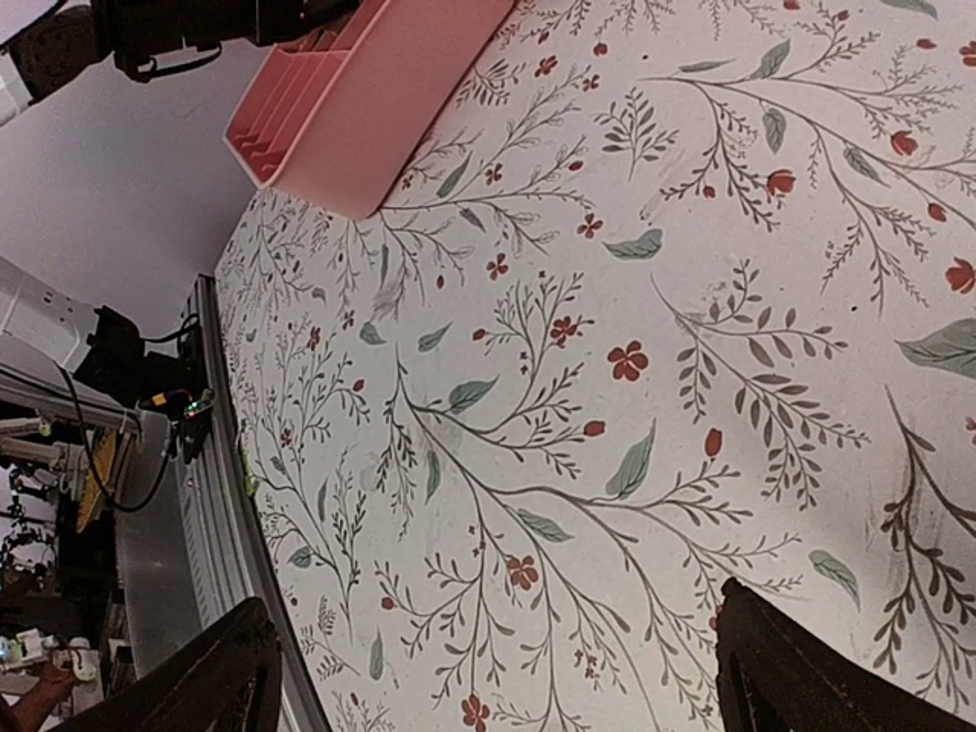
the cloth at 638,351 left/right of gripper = right
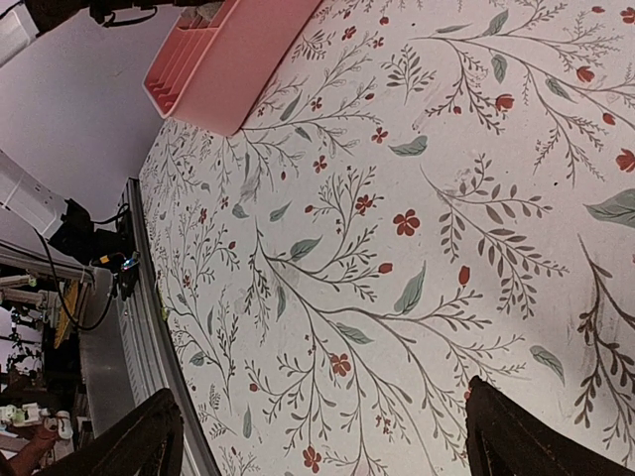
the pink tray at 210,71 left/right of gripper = left
